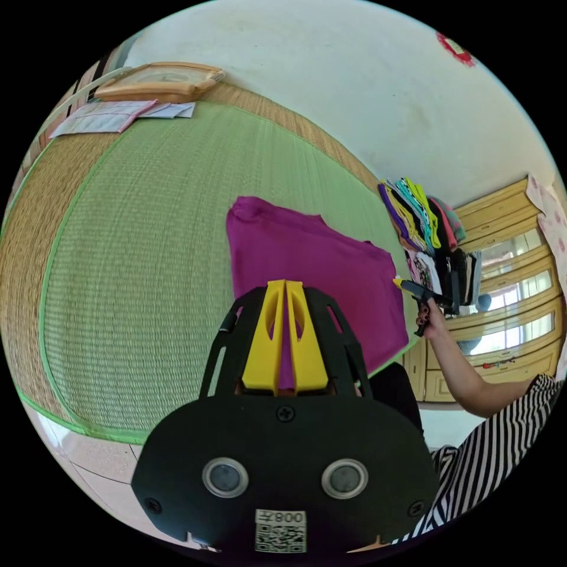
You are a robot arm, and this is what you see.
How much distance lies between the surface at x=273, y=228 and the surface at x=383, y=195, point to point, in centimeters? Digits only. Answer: 95.7
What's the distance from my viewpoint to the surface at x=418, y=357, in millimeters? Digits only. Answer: 1422
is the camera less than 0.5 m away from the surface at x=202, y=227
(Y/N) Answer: Y
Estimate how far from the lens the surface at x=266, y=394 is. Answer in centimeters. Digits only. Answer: 6.1
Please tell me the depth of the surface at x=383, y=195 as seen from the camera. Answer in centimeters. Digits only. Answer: 83.8
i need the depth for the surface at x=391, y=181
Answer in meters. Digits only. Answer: 0.787
